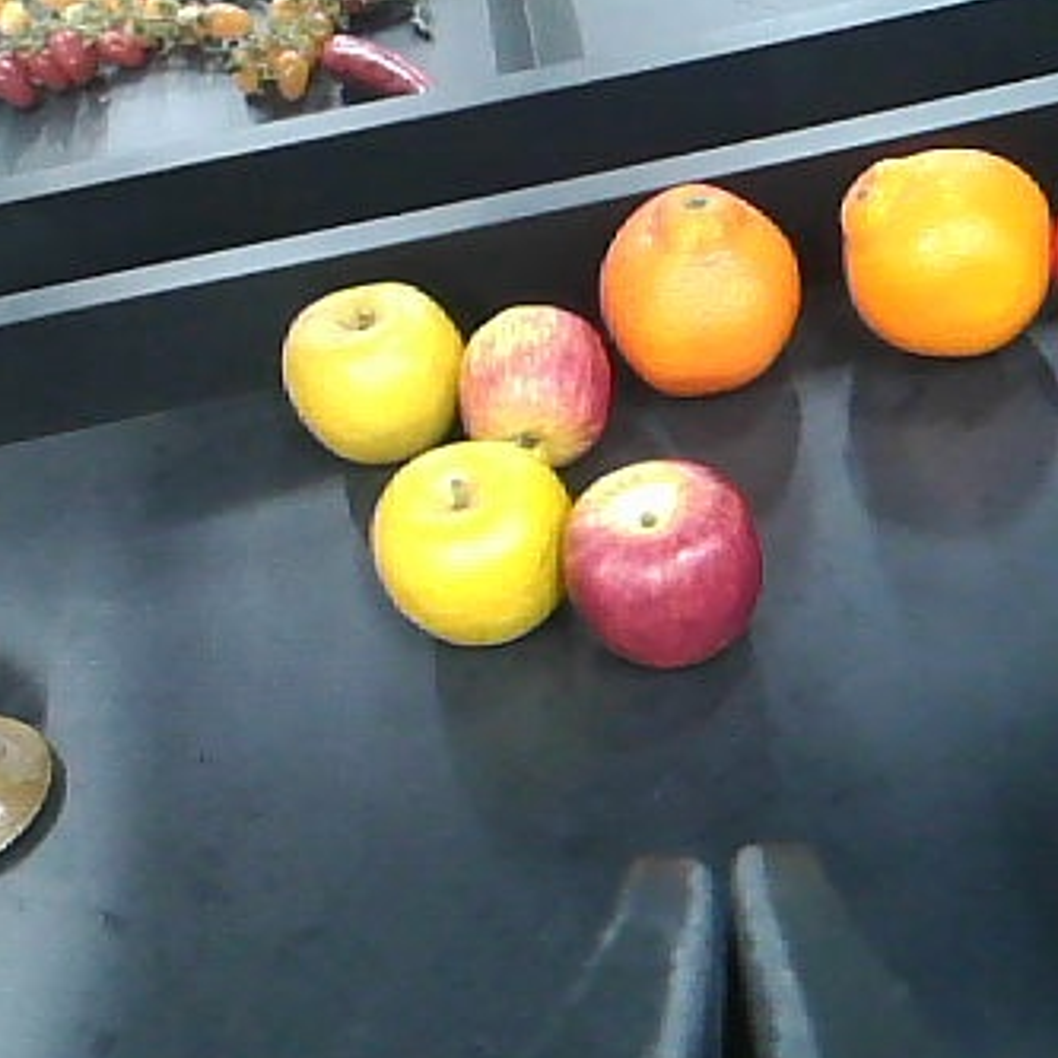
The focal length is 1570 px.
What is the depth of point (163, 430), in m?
0.772
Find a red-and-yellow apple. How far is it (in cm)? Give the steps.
Location: (535, 366)
Edge pixels: (466, 356), (607, 403)
Size in pixels = √((607 - 466)² + (403 - 356)²) = 149 px
Actual size ≈ 6.5 cm
Distance = focal length · actual size / size in pixels = 1570 · 6.5 / 149 = 68.5 cm
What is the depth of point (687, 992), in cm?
9.3
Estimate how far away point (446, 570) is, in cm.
60.6
